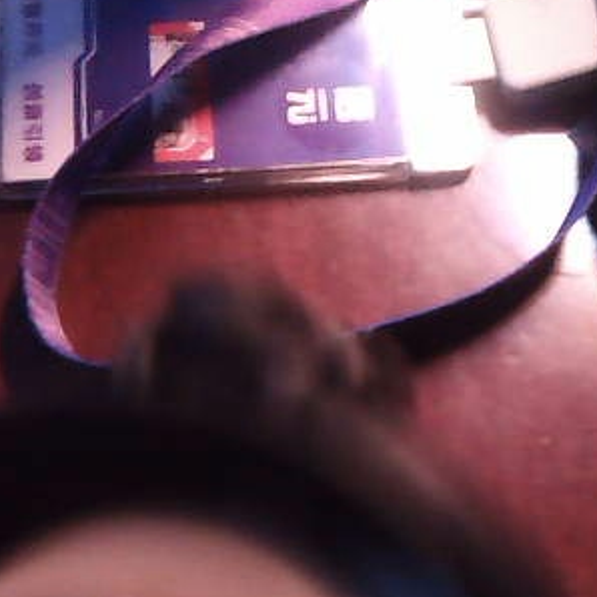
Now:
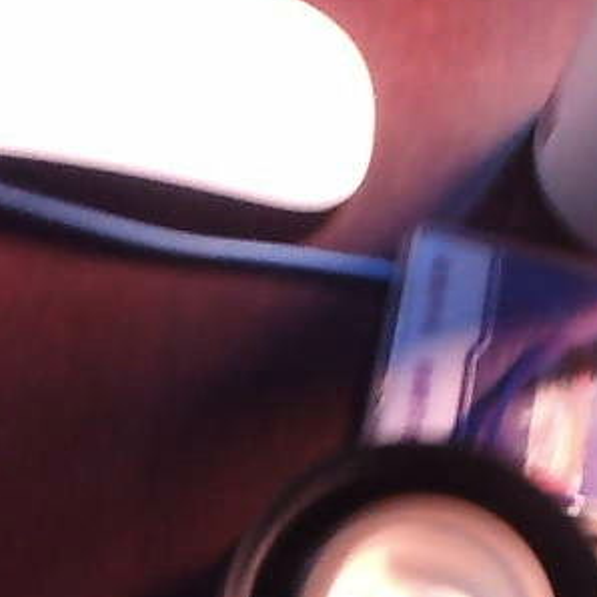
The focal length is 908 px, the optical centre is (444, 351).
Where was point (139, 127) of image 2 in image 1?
out of view
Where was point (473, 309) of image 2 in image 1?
[74, 24]
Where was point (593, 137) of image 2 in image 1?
out of view
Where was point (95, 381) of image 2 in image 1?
out of view
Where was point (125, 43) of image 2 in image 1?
out of view
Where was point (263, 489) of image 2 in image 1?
out of view
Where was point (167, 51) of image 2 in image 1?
out of view
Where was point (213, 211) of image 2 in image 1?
out of view
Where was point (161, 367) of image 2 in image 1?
out of view
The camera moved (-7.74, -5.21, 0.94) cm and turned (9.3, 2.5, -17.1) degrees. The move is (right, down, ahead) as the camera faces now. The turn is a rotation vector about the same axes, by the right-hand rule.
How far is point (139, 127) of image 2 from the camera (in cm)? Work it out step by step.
Same point in image 1: out of view, so can't triangulate
Estimated depth ~ 19.3 cm
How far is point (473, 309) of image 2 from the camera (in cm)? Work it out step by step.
Same point in image 1: (74, 24)
Lens distortion: small
Without the rotation = (74, 24) rotated by (-9.3, -2.5, 17.1) degrees = (136, 82)
Parallax in x = 136 - 473 = -337 px
Pixels from centre = 136 - 444 = -308 px
Depth = (focal length * move right - pixels from centre * move ahead) / parallax = (908 * (-7.74) - (-308) * 0.94) / (-337) = (-7027.92 - (-289.52)) / (-337) = -6738.4 / (-337) = 20.0 cm
